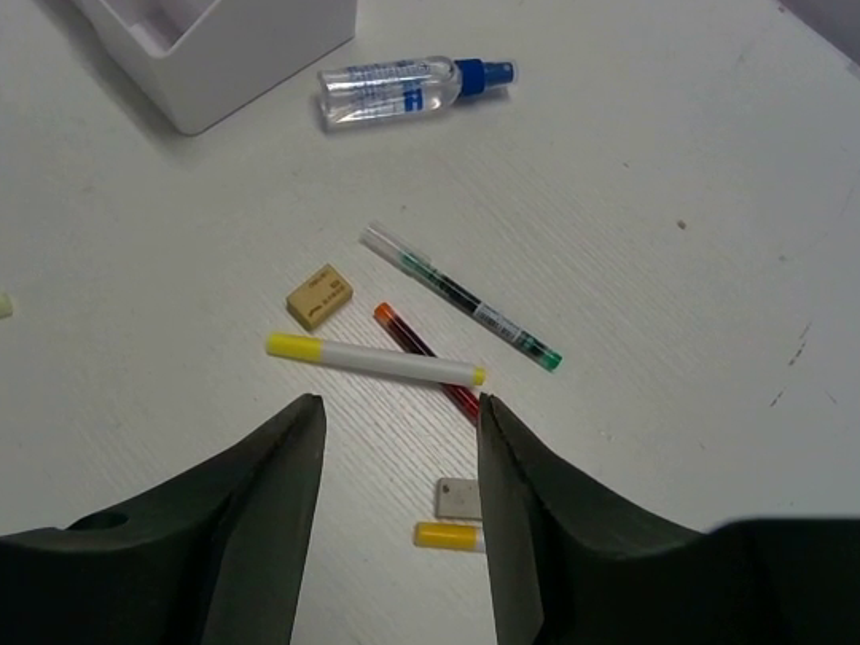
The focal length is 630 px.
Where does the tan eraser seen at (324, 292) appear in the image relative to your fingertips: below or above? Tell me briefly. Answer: In the image, the tan eraser seen at (324, 292) is above the fingertips.
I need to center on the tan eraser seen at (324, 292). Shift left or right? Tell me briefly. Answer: Left.
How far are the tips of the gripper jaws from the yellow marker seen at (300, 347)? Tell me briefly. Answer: 8.3 inches in a straight line.
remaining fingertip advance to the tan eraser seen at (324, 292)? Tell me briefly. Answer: It's 6.5 inches.
